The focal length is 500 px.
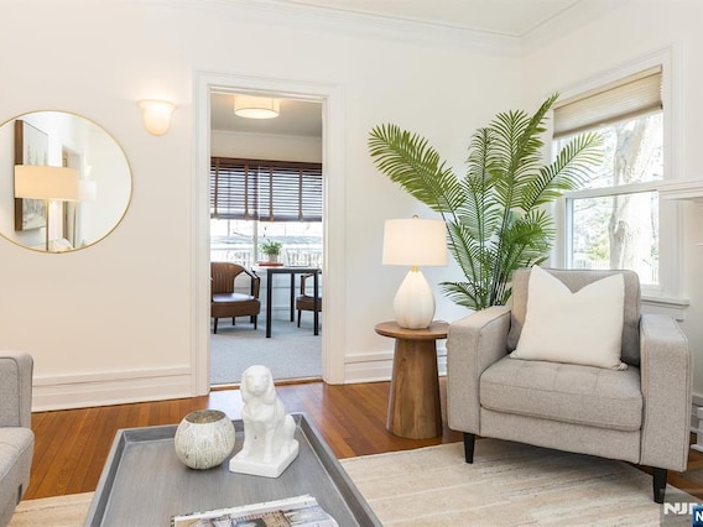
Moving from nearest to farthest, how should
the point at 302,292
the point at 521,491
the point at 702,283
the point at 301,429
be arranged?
the point at 301,429
the point at 521,491
the point at 702,283
the point at 302,292

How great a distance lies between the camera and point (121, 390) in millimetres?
3116

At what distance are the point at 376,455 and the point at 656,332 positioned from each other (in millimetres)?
1315

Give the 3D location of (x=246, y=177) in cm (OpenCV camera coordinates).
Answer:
(-143, -118, 682)

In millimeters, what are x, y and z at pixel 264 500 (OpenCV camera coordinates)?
(-209, 569, 1195)

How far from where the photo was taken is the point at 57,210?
297 cm

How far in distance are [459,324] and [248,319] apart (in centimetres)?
466

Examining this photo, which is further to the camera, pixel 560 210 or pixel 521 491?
pixel 560 210

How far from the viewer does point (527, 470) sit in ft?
7.22

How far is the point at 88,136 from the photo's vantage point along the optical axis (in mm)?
3004

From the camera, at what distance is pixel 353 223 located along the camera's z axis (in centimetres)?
360

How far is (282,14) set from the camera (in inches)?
132

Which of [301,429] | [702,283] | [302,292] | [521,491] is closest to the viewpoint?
[301,429]

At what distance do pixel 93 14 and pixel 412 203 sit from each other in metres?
2.40

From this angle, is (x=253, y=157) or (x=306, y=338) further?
(x=253, y=157)

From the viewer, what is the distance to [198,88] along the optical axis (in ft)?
10.6

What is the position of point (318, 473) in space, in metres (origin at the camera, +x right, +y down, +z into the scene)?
(-0.09, 0.56, 1.33)

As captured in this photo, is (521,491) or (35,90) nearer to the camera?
(521,491)

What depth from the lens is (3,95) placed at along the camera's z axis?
9.38 ft

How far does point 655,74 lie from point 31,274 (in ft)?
12.7

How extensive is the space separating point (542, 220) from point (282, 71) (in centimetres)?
204

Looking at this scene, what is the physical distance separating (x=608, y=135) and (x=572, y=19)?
87 cm

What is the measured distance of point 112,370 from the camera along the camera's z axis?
10.2 feet
